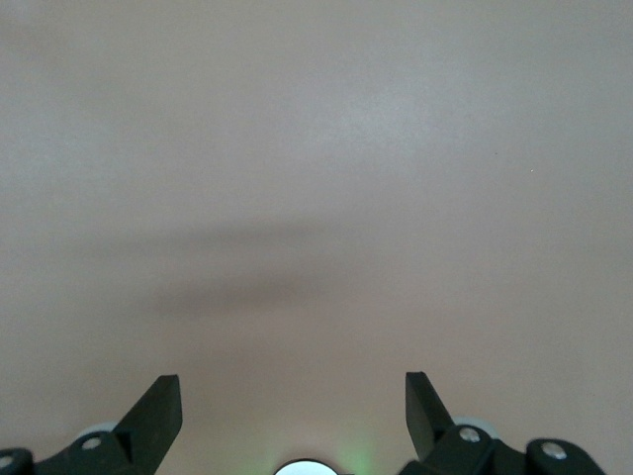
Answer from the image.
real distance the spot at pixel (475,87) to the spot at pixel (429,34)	10.7 centimetres.
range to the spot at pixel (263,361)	68.4 centimetres.
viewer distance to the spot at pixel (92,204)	63.8 centimetres.
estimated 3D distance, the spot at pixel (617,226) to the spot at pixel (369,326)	44.1 centimetres.
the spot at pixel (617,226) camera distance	62.4 centimetres.
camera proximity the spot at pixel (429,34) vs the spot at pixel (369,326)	The spot at pixel (429,34).
